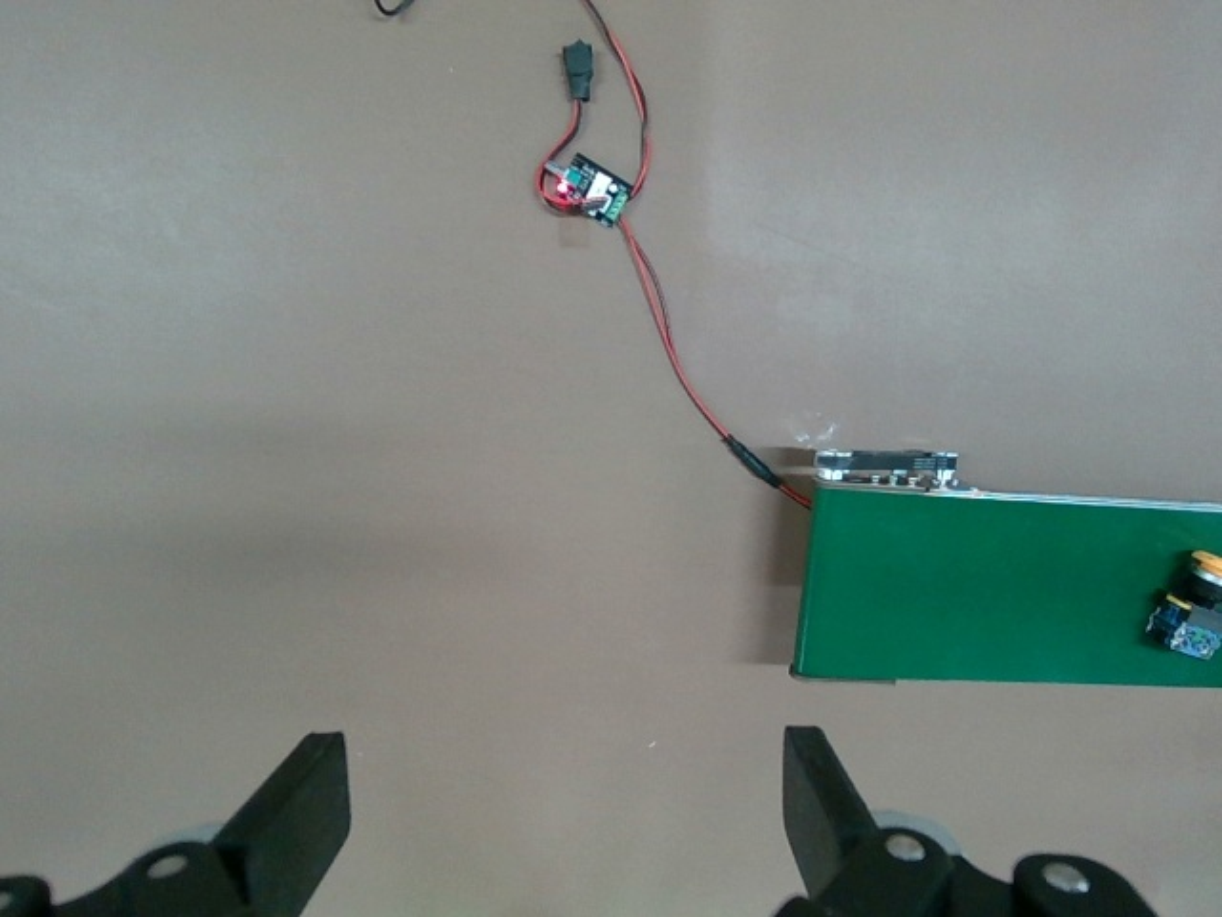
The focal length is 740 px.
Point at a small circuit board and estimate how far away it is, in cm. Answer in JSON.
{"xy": [587, 182], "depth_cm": 54.5}
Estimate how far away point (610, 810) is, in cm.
65.9
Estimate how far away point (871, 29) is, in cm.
54.7
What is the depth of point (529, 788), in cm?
64.9
